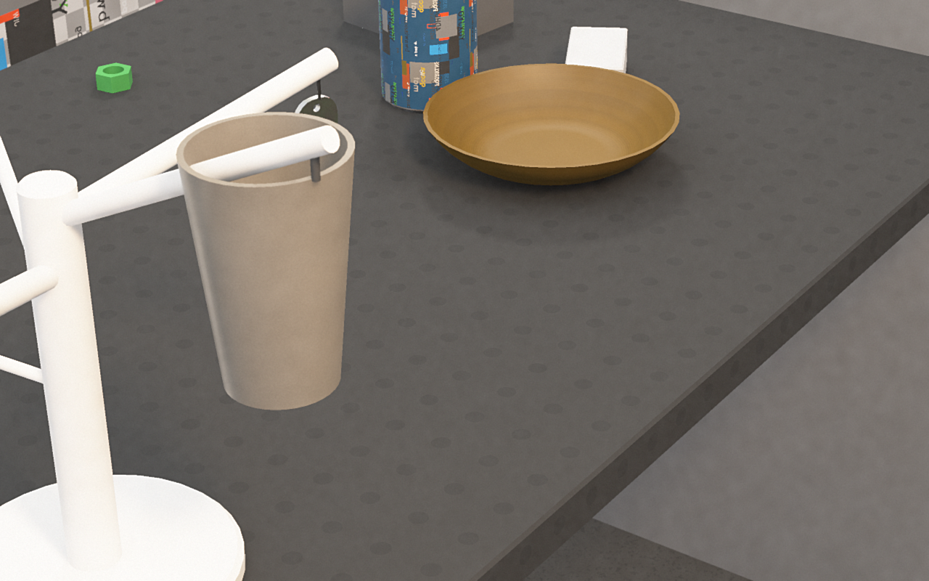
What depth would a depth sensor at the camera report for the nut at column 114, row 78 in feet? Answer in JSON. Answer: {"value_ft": 5}
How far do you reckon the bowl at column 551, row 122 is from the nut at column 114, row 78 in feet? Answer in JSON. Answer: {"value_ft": 1}
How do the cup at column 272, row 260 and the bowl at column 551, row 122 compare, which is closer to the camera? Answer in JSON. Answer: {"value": "cup"}
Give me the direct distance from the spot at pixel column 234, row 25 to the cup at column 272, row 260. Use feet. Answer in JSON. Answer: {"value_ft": 3}
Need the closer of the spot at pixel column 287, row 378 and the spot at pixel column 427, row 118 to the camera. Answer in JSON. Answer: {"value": "spot at pixel column 287, row 378"}
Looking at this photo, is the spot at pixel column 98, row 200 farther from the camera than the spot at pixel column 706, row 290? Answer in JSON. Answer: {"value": false}
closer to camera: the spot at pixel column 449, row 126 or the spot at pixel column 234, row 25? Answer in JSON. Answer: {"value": "spot at pixel column 449, row 126"}
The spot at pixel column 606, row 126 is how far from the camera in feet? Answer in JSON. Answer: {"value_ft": 5}
